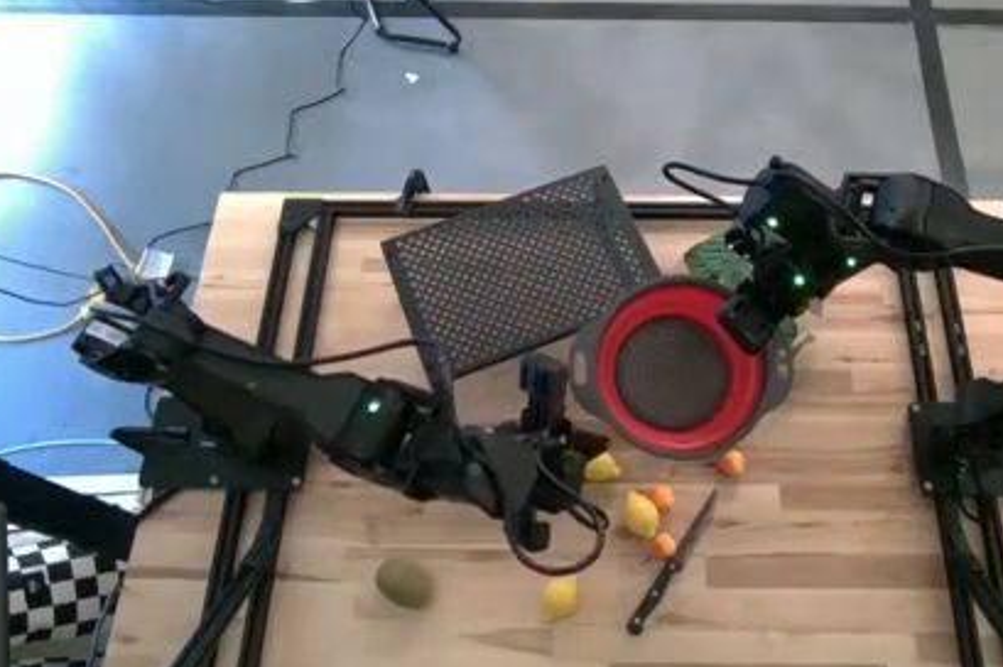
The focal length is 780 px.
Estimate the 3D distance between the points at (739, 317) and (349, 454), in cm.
37.7
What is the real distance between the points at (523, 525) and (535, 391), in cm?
12.8
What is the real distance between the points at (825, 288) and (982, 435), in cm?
30.9
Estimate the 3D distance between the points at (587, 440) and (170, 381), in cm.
40.3
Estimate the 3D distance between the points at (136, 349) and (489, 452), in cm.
29.4
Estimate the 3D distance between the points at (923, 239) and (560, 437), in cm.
34.2
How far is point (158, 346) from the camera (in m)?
0.616
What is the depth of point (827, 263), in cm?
73.0
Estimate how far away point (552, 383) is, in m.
0.682
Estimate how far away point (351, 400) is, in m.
0.615
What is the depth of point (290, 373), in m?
0.624
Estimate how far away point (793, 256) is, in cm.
75.5
